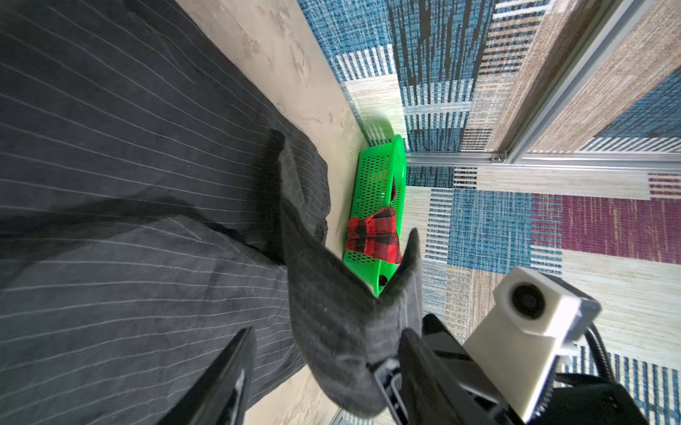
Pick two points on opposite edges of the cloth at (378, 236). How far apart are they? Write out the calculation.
Real size ≈ 11.4 cm
Edge pixels: (346, 240), (397, 234)
Apparent size = √((397 − 346)² + (240 − 234)²) = 51 px
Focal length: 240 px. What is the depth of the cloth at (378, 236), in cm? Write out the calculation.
Depth = focal length × real size / apparent size = 240 × 11.4 / 51 = 53.6 cm
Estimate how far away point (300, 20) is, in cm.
33.4
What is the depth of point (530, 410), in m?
0.148
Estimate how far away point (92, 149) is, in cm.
13.9
